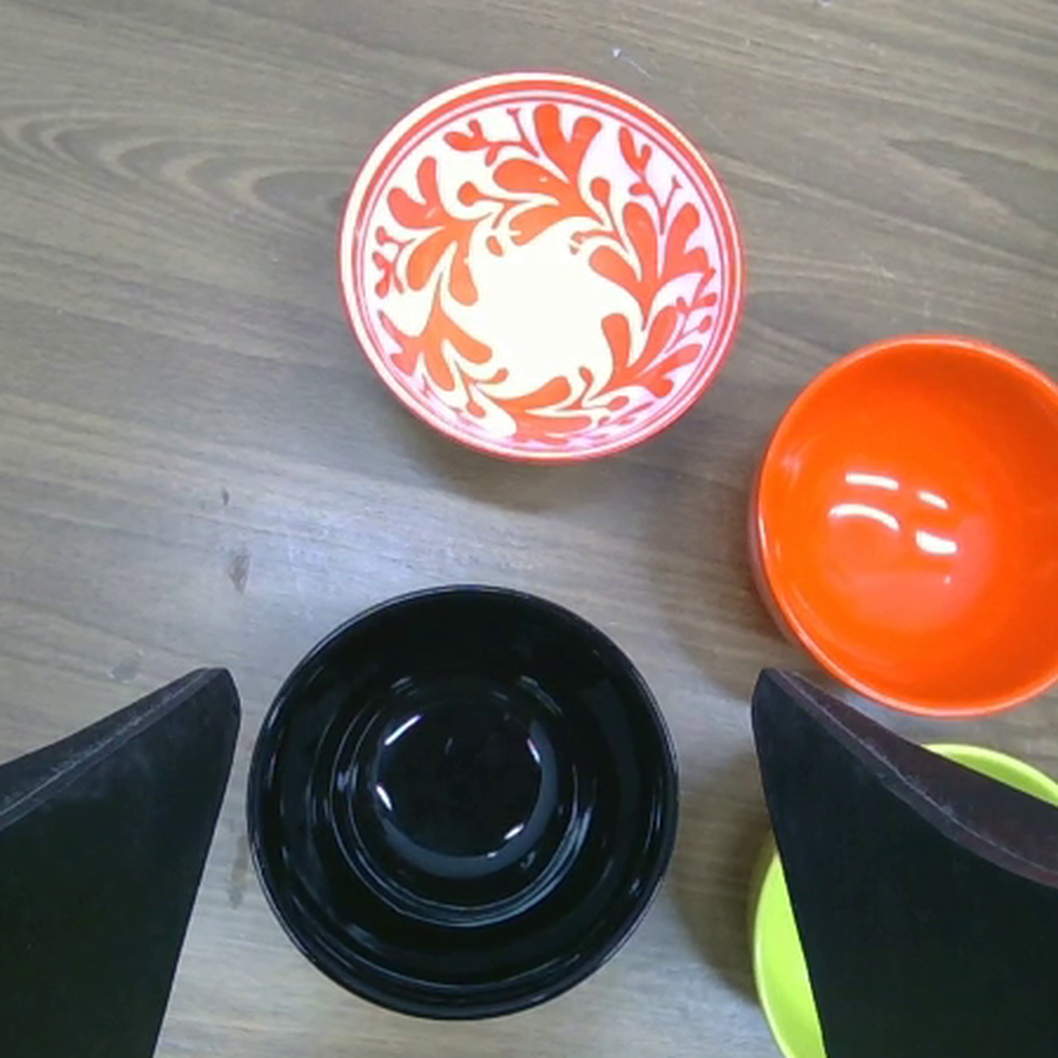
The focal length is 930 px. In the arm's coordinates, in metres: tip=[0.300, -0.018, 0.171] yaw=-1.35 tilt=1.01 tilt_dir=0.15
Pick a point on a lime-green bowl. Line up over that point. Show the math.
Lime-green bowl: pixel (785, 988)
Spot straight below the gripper: (460, 697)
Gap right in the picture ≈ 0.099 m
Gap up in the picture ≈ -0.087 m
Picture right, in the arm's axes = (cos(yaw), sin(yaw)) = (cos(-1.35), sin(-1.35)) = (0.219, -0.976)
Picture up, in the arm's axes = (-sin(yaw), cos(yaw)) = (0.976, 0.219)
Move = gap right × picture right + gap up × picture up = 0.099 × (0.219, -0.976) + (-0.087) × (0.976, 0.219) = (-0.063, -0.116) m
Goal = tip + move = (0.300, -0.018) + (-0.063, -0.116) = (0.237, -0.134) m
Length of the move = √((-0.063)² + (-0.116)²) = 0.132 m
Already lined up (within 0.02 m)? 0.132 ≥ 0.02, so no
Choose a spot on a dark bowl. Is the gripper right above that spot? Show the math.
Dark bowl: pixel (465, 776)
Spot straight below the gripper: (460, 697)
Gap right in the picture ≈ 0.003 m
Gap up in the picture ≈ -0.024 m
Picture right, in the arm's axes = (cos(yaw), sin(yaw)) = (cos(-1.35), sin(-1.35)) = (0.219, -0.976)
Picture up, in the arm's axes = (-sin(yaw), cos(yaw)) = (0.976, 0.219)
Move = gap right × picture right + gap up × picture up = 0.003 × (0.219, -0.976) + (-0.024) × (0.976, 0.219) = (-0.023, -0.008) m
Goal = tip + move = (0.300, -0.018) + (-0.023, -0.008) = (0.277, -0.026) m
Length of the move = √((-0.023)² + (-0.008)²) = 0.024 m
Lined up (within 0.02 m)? 0.024 ≥ 0.02, so no
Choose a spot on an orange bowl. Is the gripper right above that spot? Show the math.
Orange bowl: pixel (936, 500)
Spot straight below the gripper: (460, 697)
Gap right in the picture ≈ 0.153 m
Gap up in the picture ≈ 0.063 m
Picture right, in the arm's axes = (cos(yaw), sin(yaw)) = (cos(-1.35), sin(-1.35)) = (0.219, -0.976)
Picture up, in the arm's axes = (-sin(yaw), cos(yaw)) = (0.976, 0.219)
Move = gap right × picture right + gap up × picture up = 0.153 × (0.219, -0.976) + 0.063 × (0.976, 0.219) = (0.095, -0.136) m
Goal = tip + move = (0.300, -0.018) + (0.095, -0.136) = (0.395, -0.154) m
Length of the move = √(0.095² + (-0.136)²) = 0.166 m
Lined up (within 0.02 m)? 0.166 ≥ 0.02, so no
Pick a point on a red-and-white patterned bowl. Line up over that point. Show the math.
Red-and-white patterned bowl: pixel (543, 281)
Spot straight below the gripper: (460, 697)
Gap right in the picture ≈ 0.026 m
Gap up in the picture ≈ 0.135 m
Picture right, in the arm's axes = (cos(yaw), sin(yaw)) = (cos(-1.35), sin(-1.35)) = (0.219, -0.976)
Picture up, in the arm's axes = (-sin(yaw), cos(yaw)) = (0.976, 0.219)
Move = gap right × picture right + gap up × picture up = 0.026 × (0.219, -0.976) + 0.135 × (0.976, 0.219) = (0.137, 0.004) m
Goal = tip + move = (0.300, -0.018) + (0.137, 0.004) = (0.437, -0.014) m
Length of the move = √(0.137² + 0.004²) = 0.137 m
Already lined up (within 0.02 m)? 0.137 ≥ 0.02, so no
